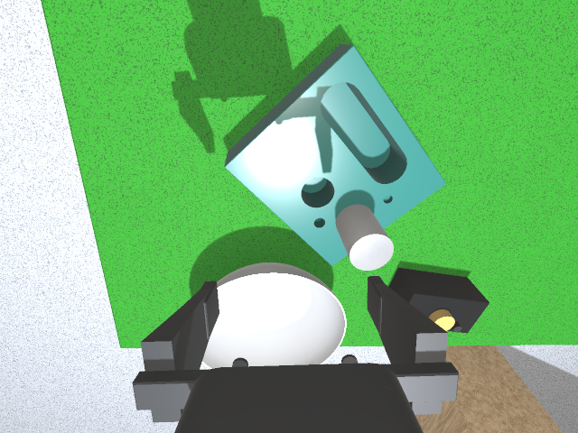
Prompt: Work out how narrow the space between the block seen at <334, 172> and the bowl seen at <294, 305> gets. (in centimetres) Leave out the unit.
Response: 1.7

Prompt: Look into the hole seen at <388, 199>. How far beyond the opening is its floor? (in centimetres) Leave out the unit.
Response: 0.5

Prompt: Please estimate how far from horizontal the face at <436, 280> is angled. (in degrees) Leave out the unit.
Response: 90

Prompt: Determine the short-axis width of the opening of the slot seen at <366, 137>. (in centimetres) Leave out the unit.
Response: 3.0

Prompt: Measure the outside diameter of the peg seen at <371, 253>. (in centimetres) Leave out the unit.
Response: 3.3

